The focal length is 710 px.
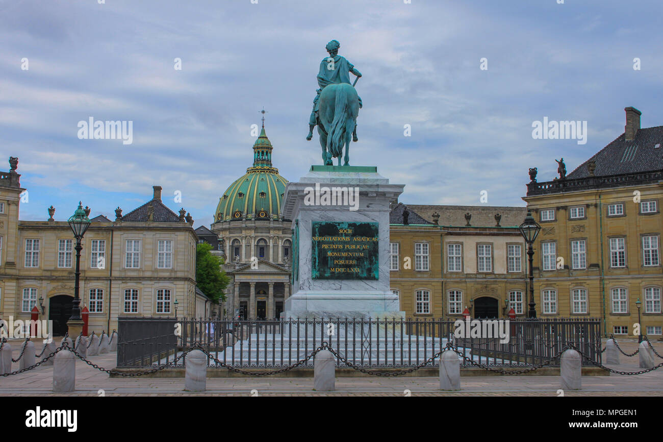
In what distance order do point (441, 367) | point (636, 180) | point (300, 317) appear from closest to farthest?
point (441, 367)
point (300, 317)
point (636, 180)

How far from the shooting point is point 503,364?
56.8 feet

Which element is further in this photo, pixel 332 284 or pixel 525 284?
pixel 525 284

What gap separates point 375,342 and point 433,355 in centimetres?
214

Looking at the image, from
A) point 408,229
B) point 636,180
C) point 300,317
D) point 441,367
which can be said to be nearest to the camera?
point 441,367

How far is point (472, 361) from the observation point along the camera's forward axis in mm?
16391

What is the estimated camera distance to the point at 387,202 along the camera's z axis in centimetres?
1989

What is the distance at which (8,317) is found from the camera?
187ft

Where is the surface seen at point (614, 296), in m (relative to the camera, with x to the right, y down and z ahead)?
(21.23, 5.68, 53.09)

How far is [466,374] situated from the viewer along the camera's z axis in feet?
54.9

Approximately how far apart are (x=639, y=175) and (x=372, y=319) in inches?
1586

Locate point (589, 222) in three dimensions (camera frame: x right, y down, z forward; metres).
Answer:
(19.79, 0.14, 54.31)

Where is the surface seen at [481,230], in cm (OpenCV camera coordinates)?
(1364, 90, 6425)

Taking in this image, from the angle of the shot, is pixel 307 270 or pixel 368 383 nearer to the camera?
pixel 368 383

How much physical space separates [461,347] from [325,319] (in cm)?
529

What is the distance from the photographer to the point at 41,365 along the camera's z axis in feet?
67.5

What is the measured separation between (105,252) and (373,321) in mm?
49994

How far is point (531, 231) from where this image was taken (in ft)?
81.9

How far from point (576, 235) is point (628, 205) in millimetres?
4569

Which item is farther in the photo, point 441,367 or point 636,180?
point 636,180

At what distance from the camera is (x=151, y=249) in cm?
6306
